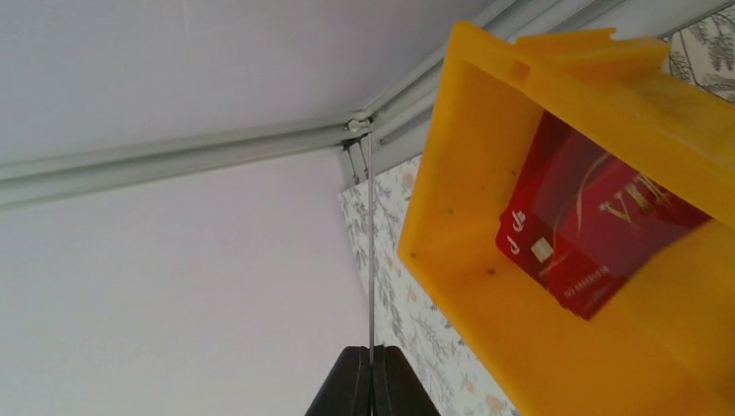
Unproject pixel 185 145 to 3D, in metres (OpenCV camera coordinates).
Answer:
(-0.165, -0.057, 0.385)

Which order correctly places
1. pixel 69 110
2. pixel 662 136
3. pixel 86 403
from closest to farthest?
1. pixel 662 136
2. pixel 69 110
3. pixel 86 403

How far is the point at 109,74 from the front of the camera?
23.7 centimetres

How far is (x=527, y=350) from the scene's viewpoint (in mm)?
177

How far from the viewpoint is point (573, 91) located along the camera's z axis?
0.385 feet

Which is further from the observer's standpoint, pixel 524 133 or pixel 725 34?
pixel 524 133

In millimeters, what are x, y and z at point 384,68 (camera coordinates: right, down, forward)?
(13, -111, 341)

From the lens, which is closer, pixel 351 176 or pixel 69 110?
pixel 69 110

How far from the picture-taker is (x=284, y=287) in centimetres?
44.1

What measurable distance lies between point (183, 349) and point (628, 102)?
0.398 m

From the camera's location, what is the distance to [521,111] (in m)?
0.179

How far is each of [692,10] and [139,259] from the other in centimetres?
42.0

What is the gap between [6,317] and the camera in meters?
0.338

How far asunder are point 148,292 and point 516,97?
14.13 inches

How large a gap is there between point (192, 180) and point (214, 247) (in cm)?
6.9

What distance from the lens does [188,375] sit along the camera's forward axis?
1.275 ft

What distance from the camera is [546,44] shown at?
13.8 cm

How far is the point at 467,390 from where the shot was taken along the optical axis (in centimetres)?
33.7

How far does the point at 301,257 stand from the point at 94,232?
0.632 ft

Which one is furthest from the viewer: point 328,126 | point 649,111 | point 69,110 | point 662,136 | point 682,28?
point 328,126

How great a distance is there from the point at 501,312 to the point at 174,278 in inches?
12.58

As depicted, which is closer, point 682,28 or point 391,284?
point 682,28

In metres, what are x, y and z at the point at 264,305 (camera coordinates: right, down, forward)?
(-0.105, 0.099, 0.430)
